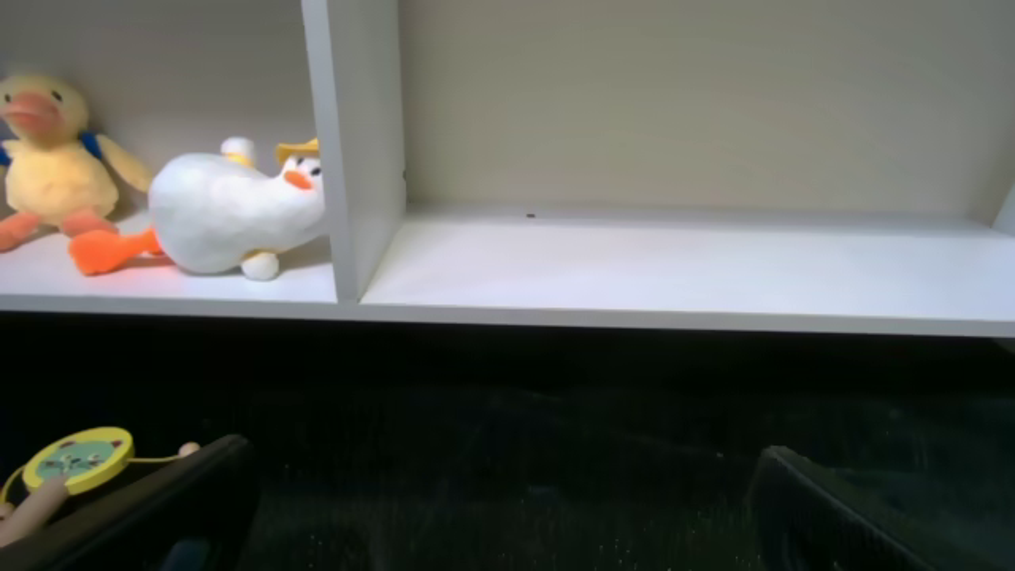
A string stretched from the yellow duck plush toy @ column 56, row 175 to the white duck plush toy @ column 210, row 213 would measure 15.5 cm.
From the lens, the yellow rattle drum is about 29.5 cm away.
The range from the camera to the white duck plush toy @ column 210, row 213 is 31.4 cm.
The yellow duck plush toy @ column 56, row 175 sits 36.8 cm from the camera.
